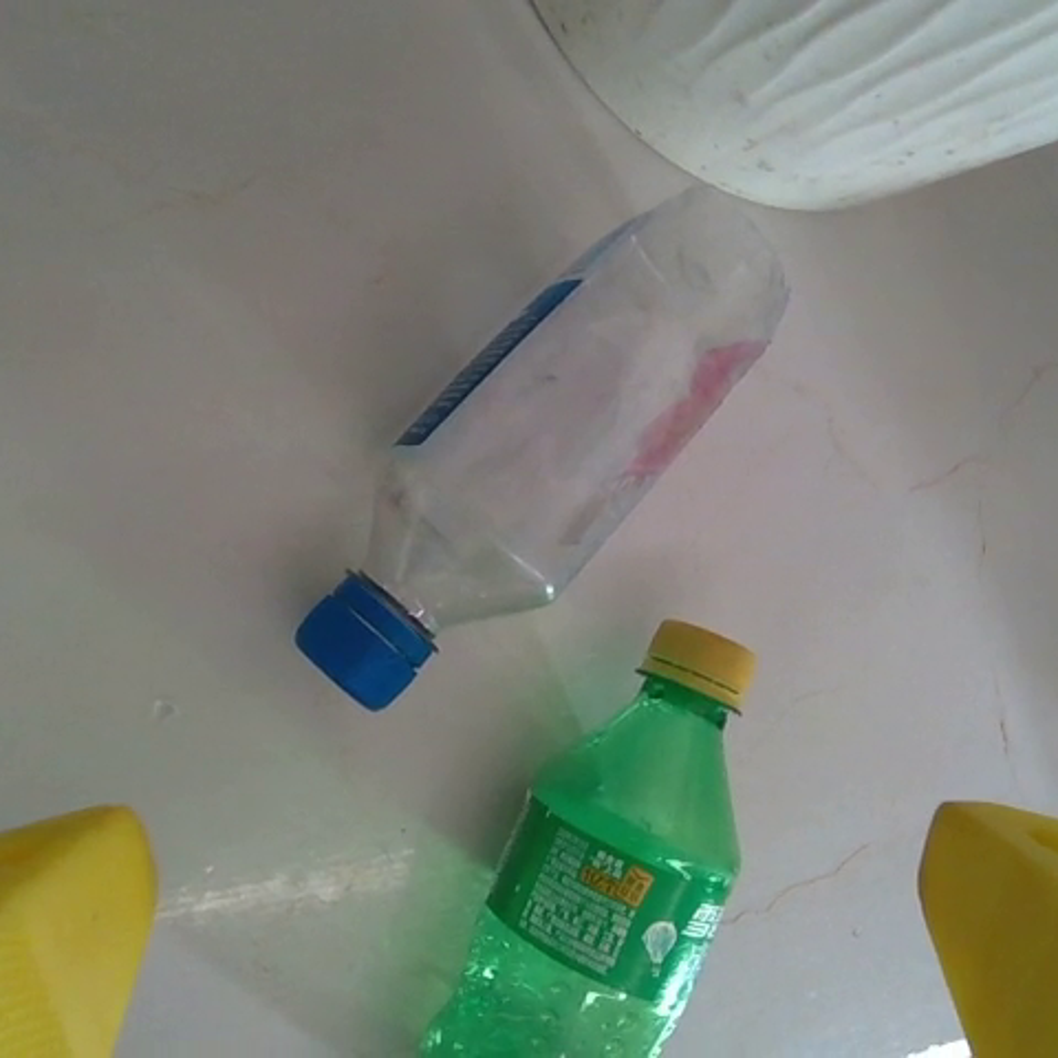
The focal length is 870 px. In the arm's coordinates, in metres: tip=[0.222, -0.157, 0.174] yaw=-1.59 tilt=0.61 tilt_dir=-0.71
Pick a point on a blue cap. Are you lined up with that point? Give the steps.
Blue cap: at (366, 642)
Where the gripper would land if it went straight down: (326, 681)
Error right in the picture ≈ 0.009 m
Error up in the picture ≈ 0.008 m
Picture right, in the arm's axes = (cos(yaw), sin(yaw)) = (cos(-1.59), sin(-1.59)) = (-0.019, -1.000)
Picture up, in the arm's axes = (-sin(yaw), cos(yaw)) = (1.000, -0.019)
Move = error right × picture right + error up × picture up = 0.009 × (-0.019, -1.000) + 0.008 × (1.000, -0.019) = (0.008, -0.009) m
New position = tip + move = (0.222, -0.157) + (0.008, -0.009) = (0.230, -0.166) m
Distance to move = √(0.008² + (-0.009)²) = 0.012 m
Lined up (within 0.02 m)? 0.012 < 0.02, so yes
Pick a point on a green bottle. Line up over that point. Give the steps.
Green bottle: at (585, 904)
Where the gripper would land if it went straight down: (326, 681)
Error right in the picture ≈ 0.060 m
Error up in the picture ≈ -0.059 m
Picture right, in the arm's axes = (cos(yaw), sin(yaw)) = (cos(-1.59), sin(-1.59)) = (-0.019, -1.000)
Picture up, in the arm's axes = (-sin(yaw), cos(yaw)) = (1.000, -0.019)
Move = error right × picture right + error up × picture up = 0.060 × (-0.019, -1.000) + (-0.059) × (1.000, -0.019) = (-0.060, -0.059) m
New position = tip + move = (0.222, -0.157) + (-0.060, -0.059) = (0.162, -0.216) m
Distance to move = √((-0.060)² + (-0.059)²) = 0.084 m
Lined up before the move (within 0.02 m)? 0.084 ≥ 0.02, so no
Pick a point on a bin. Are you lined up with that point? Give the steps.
Bin: at (873, 89)
Where the gripper would land if it went straight down: (326, 681)
Error right in the picture ≈ 0.125 m
Error up in the picture ≈ 0.141 m
Picture right, in the arm's axes = (cos(yaw), sin(yaw)) = (cos(-1.59), sin(-1.59)) = (-0.019, -1.000)
Picture up, in the arm's axes = (-sin(yaw), cos(yaw)) = (1.000, -0.019)
Move = error right × picture right + error up × picture up = 0.125 × (-0.019, -1.000) + 0.141 × (1.000, -0.019) = (0.139, -0.128) m
New position = tip + move = (0.222, -0.157) + (0.139, -0.128) = (0.361, -0.285) m
Distance to move = √(0.139² + (-0.128)²) = 0.189 m
Lined up (within 0.02 m)? 0.189 ≥ 0.02, so no
